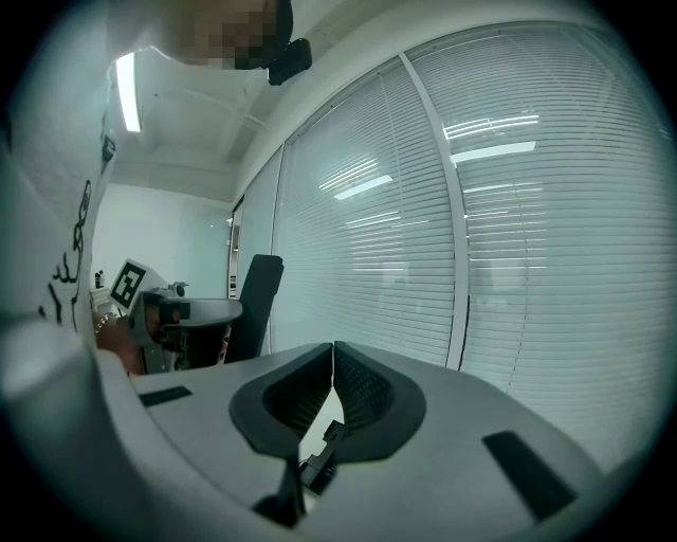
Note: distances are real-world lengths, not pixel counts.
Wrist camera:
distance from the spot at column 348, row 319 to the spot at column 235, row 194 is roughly 2.89 metres
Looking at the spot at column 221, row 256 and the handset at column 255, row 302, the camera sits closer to the handset at column 255, row 302.
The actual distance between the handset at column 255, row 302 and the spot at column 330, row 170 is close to 0.76 metres.
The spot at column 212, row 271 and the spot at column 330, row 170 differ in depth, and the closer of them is the spot at column 330, row 170.
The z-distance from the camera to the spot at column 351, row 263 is 0.61 metres.
